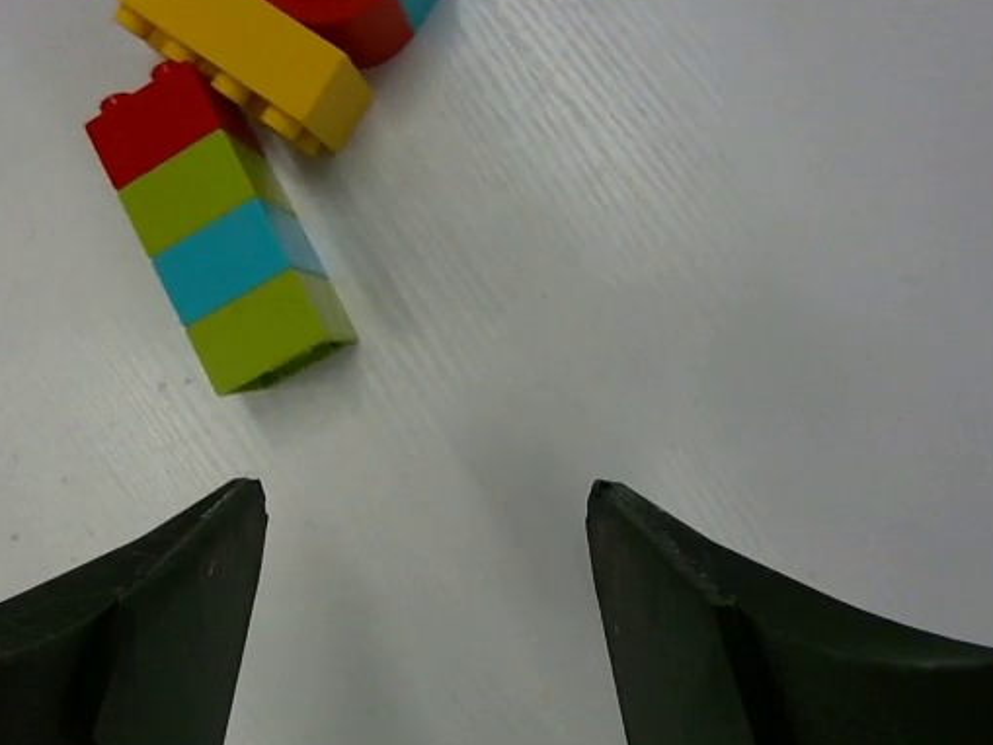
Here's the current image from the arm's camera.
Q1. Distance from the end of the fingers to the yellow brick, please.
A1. around 11.7 cm

